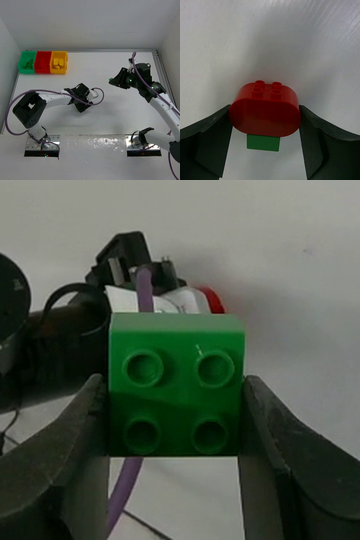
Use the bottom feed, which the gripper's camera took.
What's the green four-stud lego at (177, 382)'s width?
3.1 centimeters
